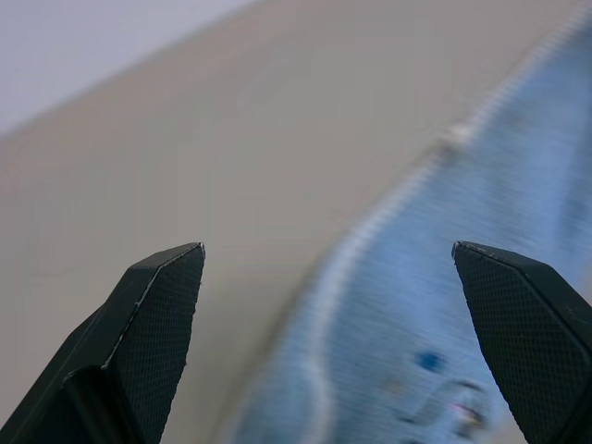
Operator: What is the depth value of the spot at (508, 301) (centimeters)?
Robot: approximately 8 centimeters
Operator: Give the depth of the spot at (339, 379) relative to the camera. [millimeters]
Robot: approximately 154 millimeters
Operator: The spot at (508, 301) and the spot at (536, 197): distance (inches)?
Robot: approximately 6 inches
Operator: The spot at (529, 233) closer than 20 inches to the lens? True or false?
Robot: true
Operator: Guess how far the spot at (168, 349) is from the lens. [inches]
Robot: approximately 3 inches
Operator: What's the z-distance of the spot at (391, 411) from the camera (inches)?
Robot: approximately 6 inches
